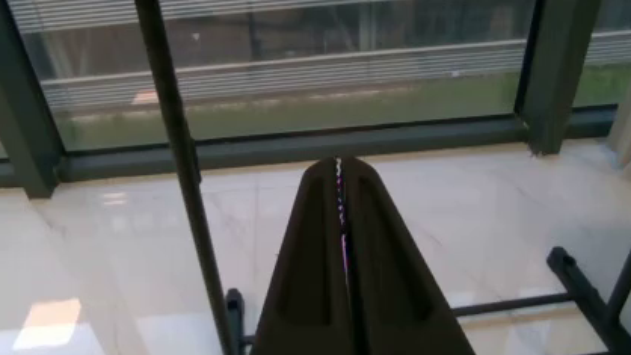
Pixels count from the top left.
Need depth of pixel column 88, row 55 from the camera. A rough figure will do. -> Pixel column 88, row 55 sits about 1.37 metres away.
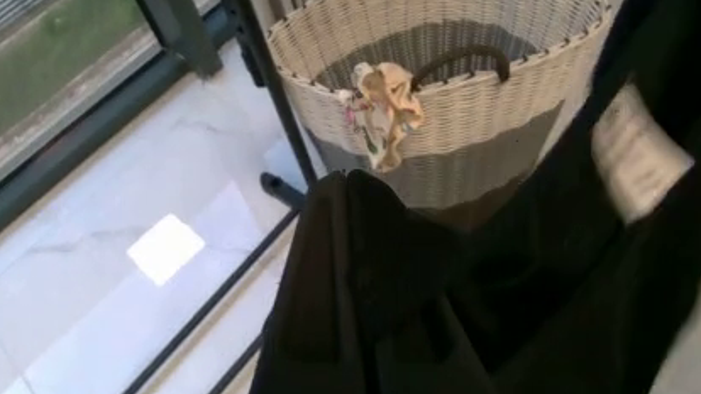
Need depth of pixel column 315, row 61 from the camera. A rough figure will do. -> Pixel column 315, row 61 sits about 1.08 metres away.
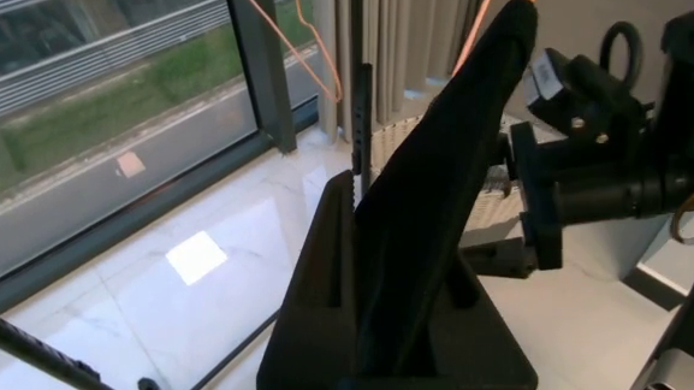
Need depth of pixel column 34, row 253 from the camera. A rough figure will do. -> Pixel column 34, row 253 sits about 1.32 metres away.
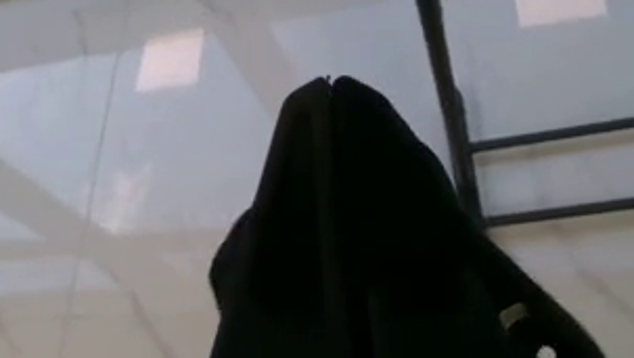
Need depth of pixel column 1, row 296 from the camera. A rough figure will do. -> Pixel column 1, row 296 sits about 1.39 metres away.
